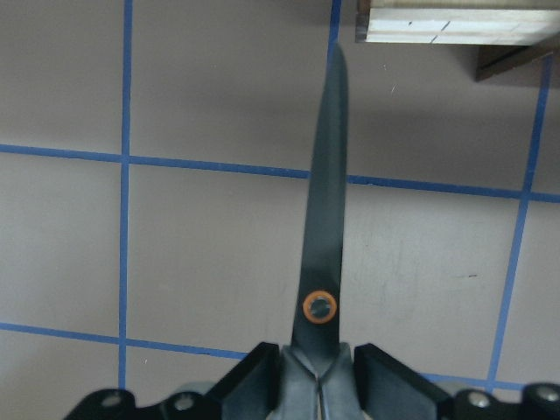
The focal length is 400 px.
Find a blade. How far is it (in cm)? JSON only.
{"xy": [316, 340], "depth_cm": 13.4}
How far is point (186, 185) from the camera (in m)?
0.50
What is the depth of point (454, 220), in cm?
48.1
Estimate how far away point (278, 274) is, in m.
0.51
